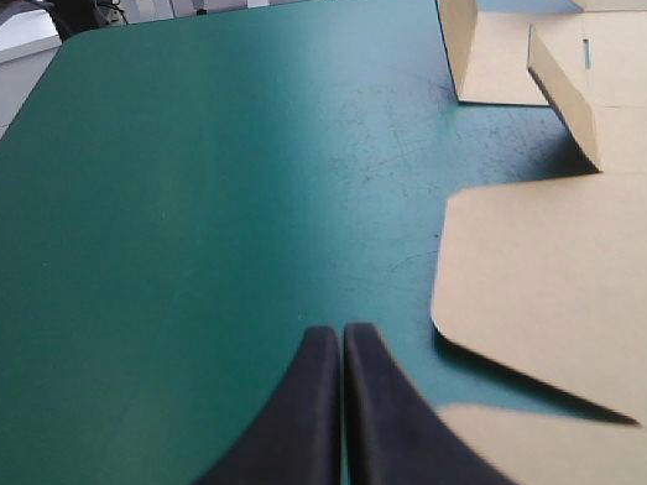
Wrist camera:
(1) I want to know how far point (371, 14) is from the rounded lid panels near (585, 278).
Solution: 40.8 centimeters
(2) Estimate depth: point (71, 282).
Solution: 38.2 centimeters
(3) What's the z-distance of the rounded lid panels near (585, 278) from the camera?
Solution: 34.7 centimeters
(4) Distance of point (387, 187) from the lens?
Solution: 42.3 centimeters
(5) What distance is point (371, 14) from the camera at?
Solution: 64.2 centimeters
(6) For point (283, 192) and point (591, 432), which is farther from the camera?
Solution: point (283, 192)
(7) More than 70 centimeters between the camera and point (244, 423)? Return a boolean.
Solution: false
